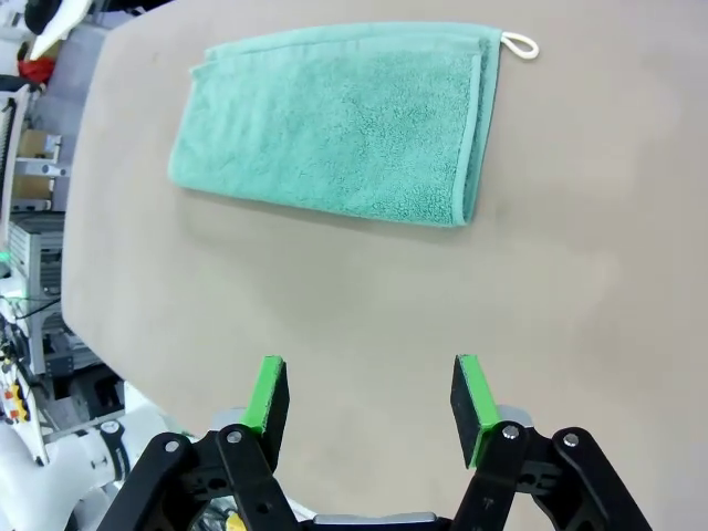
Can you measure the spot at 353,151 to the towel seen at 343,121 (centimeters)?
3.1 centimeters
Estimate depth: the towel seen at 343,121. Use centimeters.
33.7 centimeters
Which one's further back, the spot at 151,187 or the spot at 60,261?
the spot at 60,261
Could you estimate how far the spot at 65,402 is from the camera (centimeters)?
172.0 centimeters
